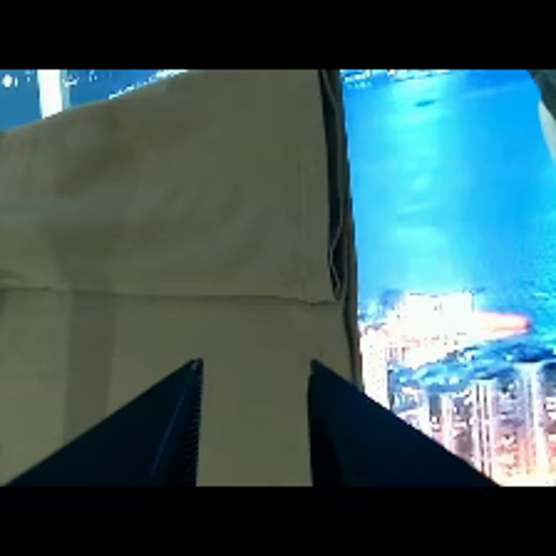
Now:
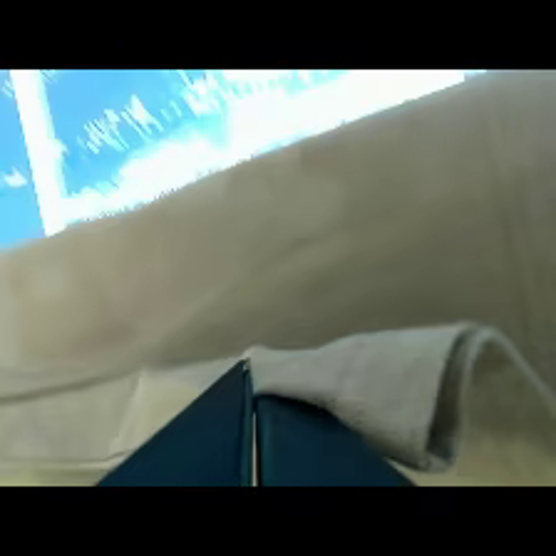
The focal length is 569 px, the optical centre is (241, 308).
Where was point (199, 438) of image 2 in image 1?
on the gripper
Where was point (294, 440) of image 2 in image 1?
on the gripper
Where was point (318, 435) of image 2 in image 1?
on the gripper
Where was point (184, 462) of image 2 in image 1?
on the gripper
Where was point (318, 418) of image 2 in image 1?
on the gripper
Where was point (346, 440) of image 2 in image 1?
on the gripper
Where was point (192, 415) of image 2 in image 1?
on the gripper
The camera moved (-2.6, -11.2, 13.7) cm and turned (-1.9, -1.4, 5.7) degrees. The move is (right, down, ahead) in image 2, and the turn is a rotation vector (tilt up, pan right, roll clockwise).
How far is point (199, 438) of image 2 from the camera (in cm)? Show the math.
Match in image 1: it moves with the camera, so can't triangulate
Depth by eye ≈ 11.5 cm
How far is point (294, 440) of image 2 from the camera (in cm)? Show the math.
Match in image 1: it moves with the camera, so can't triangulate
Depth by eye ≈ 11.4 cm
